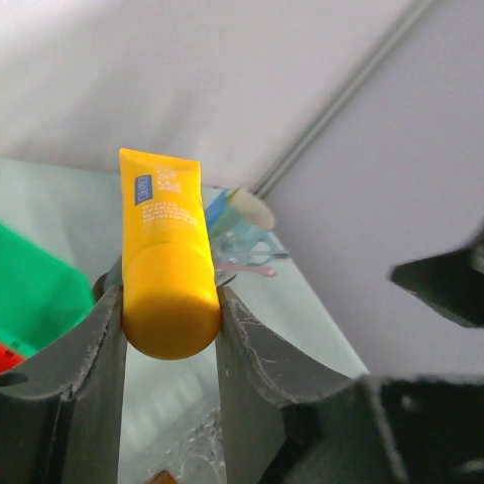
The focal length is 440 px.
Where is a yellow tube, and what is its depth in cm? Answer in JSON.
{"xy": [170, 303], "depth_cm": 12.5}
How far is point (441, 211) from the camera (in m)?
0.768
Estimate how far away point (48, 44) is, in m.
0.563
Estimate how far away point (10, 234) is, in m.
0.450
